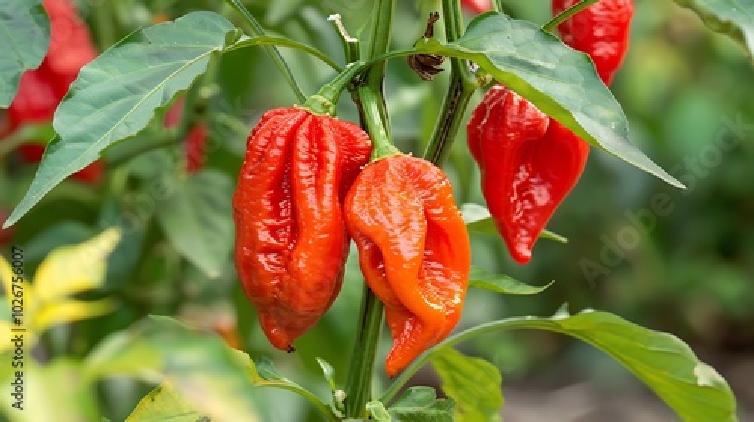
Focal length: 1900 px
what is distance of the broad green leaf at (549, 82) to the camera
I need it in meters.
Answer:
0.533 m from the camera.
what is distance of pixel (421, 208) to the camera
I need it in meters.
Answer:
0.561 m from the camera.
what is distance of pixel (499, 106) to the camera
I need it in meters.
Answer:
0.612 m from the camera.
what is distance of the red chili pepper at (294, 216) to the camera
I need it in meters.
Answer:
0.572 m from the camera.
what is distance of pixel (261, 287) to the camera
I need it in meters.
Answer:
0.570 m from the camera.
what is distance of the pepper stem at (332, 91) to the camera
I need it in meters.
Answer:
0.580 m from the camera.
